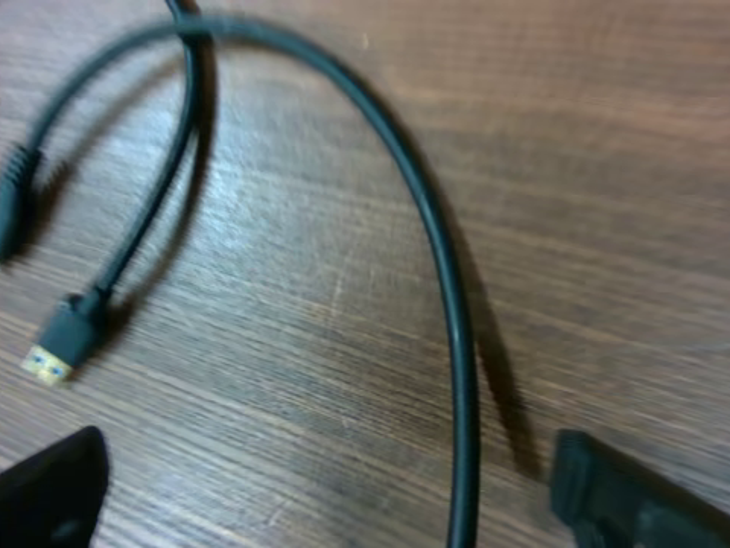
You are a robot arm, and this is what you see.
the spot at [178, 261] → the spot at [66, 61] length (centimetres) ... 8.3
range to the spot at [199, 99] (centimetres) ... 14.3
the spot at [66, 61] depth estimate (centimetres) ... 15.9
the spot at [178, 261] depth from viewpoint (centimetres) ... 14.3
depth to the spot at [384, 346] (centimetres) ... 12.6
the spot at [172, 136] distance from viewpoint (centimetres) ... 14.6
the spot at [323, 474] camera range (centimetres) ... 12.9
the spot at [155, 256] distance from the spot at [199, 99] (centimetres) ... 4.9
